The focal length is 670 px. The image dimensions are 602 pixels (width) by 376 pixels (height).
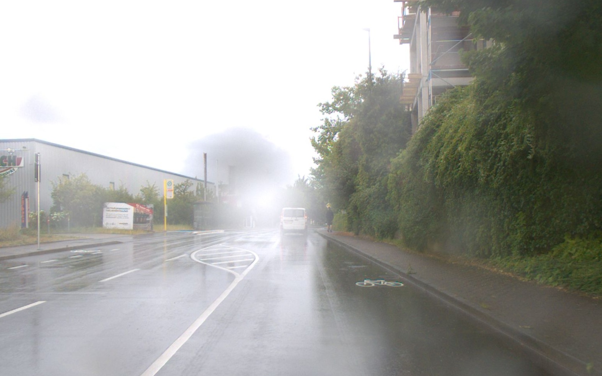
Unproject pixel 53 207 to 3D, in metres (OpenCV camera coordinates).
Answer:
(-16.32, 1.27, 45.31)

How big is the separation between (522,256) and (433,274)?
1.91 m

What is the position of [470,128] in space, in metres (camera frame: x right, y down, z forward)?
(3.87, -1.29, 15.24)

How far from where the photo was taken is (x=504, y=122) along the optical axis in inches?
535

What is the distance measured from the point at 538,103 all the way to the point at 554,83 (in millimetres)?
371

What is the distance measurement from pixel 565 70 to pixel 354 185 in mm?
28806

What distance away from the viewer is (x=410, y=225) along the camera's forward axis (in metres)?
22.2

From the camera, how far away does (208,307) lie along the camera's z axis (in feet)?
34.3

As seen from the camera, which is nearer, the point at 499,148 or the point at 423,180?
the point at 499,148

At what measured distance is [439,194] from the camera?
67.7 ft

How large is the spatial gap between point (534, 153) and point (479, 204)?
4.43 m

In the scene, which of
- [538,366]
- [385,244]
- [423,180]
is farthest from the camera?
[385,244]

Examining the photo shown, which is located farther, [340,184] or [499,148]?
[340,184]

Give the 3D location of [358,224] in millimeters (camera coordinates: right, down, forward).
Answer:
(3337, 2048, 39090)

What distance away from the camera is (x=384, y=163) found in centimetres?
3213

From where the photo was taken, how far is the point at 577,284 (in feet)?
35.5

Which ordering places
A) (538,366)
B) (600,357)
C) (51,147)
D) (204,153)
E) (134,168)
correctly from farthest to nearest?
1. (204,153)
2. (134,168)
3. (51,147)
4. (538,366)
5. (600,357)

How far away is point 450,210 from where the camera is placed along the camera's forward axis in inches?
745

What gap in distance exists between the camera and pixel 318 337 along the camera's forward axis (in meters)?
7.94

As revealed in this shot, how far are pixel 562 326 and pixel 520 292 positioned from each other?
3.17m

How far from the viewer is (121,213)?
46.8m

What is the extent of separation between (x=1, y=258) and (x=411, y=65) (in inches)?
876

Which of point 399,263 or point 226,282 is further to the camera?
point 399,263
